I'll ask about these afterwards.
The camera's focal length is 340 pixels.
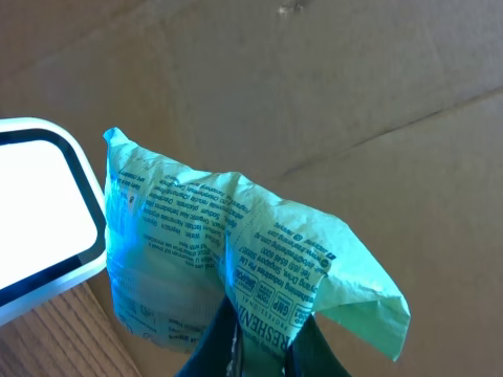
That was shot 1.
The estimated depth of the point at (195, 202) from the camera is 0.091 m.
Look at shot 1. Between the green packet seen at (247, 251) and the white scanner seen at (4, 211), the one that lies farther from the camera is the white scanner.
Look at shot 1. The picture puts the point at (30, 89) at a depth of 0.262 m.
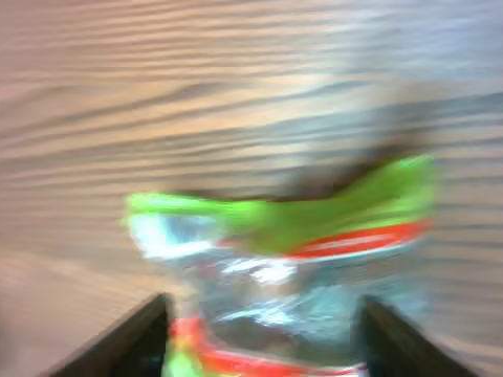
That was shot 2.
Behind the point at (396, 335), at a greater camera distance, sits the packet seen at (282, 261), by 0.087 m.
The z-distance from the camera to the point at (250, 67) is 0.168 m.
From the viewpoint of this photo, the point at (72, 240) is 0.250 m away.
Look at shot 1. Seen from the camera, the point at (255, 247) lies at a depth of 0.080 m.
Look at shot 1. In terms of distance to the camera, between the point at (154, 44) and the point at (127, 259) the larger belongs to the point at (154, 44).
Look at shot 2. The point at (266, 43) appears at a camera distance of 0.162 m.
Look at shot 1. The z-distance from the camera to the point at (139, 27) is 0.238 m.
